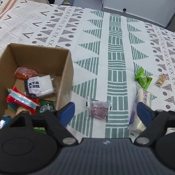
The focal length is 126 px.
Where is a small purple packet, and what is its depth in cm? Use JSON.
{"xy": [99, 110], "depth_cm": 25.7}
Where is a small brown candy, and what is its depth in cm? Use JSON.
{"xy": [161, 79], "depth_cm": 37.4}
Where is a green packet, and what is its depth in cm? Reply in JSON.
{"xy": [143, 78], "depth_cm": 34.3}
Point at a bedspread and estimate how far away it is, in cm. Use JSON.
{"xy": [116, 42], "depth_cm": 44.8}
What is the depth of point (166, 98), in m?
0.352
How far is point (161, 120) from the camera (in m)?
0.080
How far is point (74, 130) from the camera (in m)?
0.241
